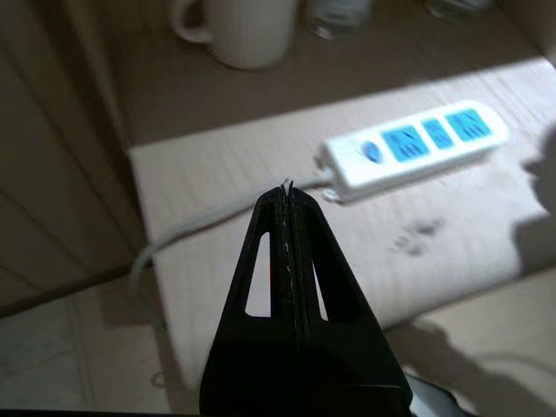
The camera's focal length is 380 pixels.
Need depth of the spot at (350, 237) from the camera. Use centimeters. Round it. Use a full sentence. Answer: The spot at (350, 237) is at a depth of 33 cm.
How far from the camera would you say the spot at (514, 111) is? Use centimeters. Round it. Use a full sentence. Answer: From the lens, the spot at (514, 111) is about 42 cm away.
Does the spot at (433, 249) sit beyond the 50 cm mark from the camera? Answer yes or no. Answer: No
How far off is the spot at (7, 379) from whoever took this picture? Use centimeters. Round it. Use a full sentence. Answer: The distance between the lens and the spot at (7, 379) is 82 cm.
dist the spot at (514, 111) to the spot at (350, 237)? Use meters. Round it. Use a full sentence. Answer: The real-world distance between the spot at (514, 111) and the spot at (350, 237) is approximately 0.24 m.
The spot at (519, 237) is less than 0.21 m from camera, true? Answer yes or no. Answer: No
